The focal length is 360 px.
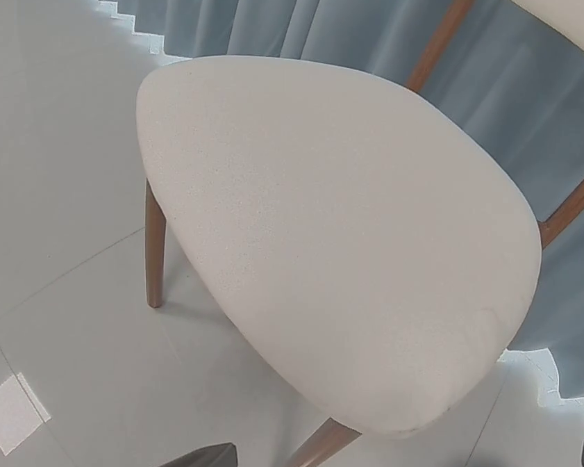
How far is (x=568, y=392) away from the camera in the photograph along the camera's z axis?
620 mm

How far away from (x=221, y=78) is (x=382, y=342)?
288mm

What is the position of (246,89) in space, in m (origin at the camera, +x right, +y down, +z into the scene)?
(-0.048, -0.137, 0.349)

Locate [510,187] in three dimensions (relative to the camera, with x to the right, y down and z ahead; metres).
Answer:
(0.251, -0.060, 0.369)

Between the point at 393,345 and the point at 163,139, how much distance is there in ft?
0.760

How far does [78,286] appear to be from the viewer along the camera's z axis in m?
0.648

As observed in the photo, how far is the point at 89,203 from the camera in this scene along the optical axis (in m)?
0.763

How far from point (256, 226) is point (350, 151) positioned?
0.126m

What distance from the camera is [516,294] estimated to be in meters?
0.258

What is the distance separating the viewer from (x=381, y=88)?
0.430m

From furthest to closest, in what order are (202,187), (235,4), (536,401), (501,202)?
(235,4) → (536,401) → (501,202) → (202,187)

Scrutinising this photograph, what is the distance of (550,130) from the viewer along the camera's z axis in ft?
1.649

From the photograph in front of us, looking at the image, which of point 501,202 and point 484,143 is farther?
point 484,143

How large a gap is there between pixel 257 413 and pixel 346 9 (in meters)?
0.747

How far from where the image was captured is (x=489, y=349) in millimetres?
221

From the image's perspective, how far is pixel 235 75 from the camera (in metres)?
0.360

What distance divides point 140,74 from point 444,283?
115.9 centimetres

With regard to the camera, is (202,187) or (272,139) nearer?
(202,187)

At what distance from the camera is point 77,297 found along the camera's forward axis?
63.5 centimetres

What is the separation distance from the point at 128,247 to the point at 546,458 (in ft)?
3.264

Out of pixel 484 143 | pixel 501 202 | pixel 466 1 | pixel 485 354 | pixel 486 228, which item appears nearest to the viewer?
pixel 485 354

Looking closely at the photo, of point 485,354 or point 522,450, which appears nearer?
point 485,354

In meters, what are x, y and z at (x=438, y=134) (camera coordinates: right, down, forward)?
(0.166, -0.120, 0.394)
